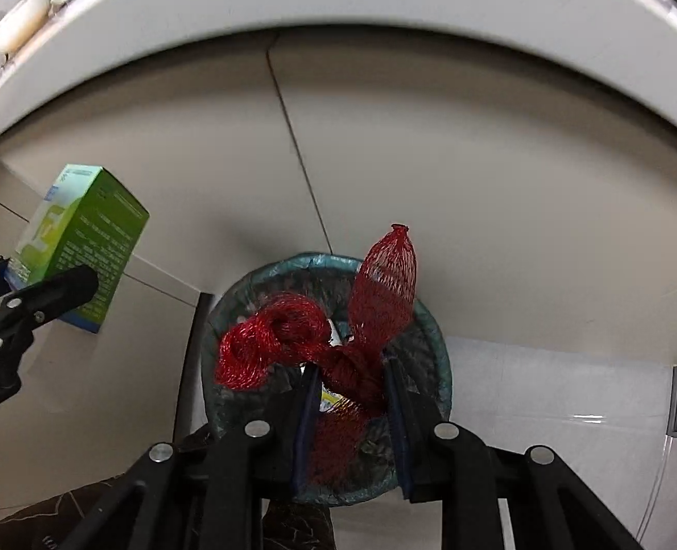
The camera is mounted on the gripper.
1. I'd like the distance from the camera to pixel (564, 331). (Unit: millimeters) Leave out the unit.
439
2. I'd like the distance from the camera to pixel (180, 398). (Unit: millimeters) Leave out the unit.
794
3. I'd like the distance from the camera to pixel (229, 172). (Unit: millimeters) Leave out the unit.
219
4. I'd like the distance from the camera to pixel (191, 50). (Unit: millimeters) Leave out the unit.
119
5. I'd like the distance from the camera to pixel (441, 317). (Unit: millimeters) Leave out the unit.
507
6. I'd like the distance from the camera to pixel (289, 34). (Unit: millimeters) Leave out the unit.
111
